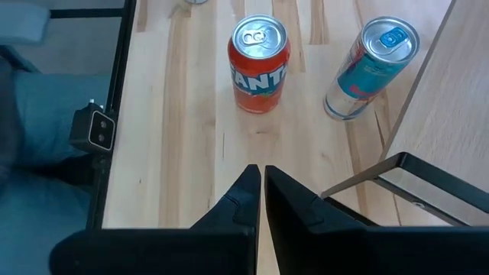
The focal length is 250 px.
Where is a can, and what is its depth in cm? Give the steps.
Pixel: (258, 45)
Endpoints: (230, 64), (286, 64)
Apparent size = 286 - 230 = 56 px
Actual size: about 5.8 cm
Depth = focal length * actual size / apparent size = 250 * 5.8 / 56 = 25.9 cm
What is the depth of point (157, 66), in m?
0.38
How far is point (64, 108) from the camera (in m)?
0.42
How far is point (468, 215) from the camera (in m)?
0.16
